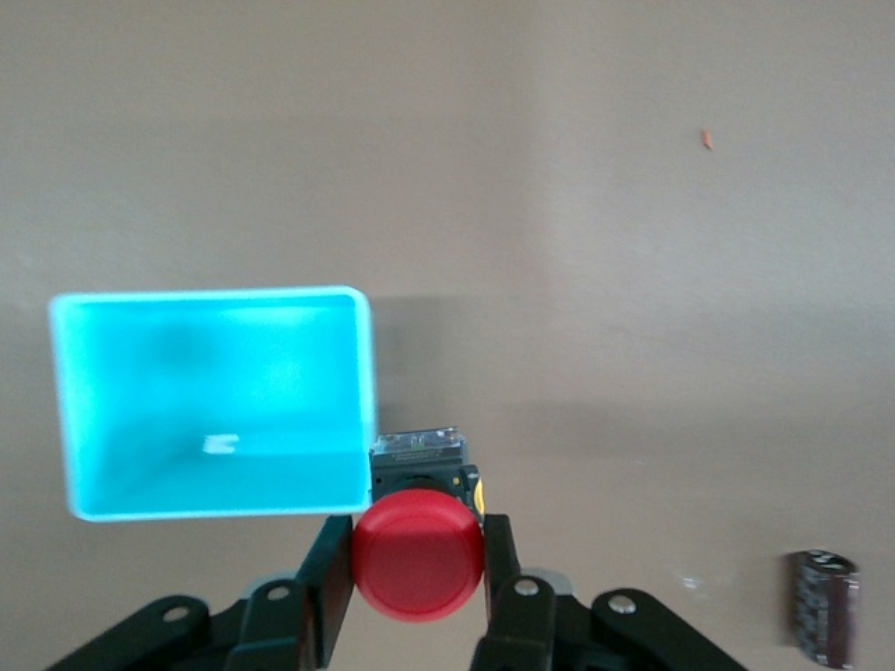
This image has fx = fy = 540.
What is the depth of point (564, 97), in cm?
31.2
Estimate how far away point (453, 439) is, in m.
0.195
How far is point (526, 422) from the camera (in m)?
0.329
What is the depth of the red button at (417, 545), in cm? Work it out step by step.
Real size ≈ 3.5 cm
Edges: (417, 489), (417, 621)
Apparent size = 621 - 489 = 132 px
Distance from the camera = focal length · real size / apparent size = 540 · 3.5 / 132 = 14.3 cm
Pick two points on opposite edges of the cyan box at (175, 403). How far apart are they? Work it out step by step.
Real size ≈ 14.6 cm
Edges: (60, 408), (375, 397)
Apparent size = √((375 - 60)² + (408 - 397)²) = 315 px
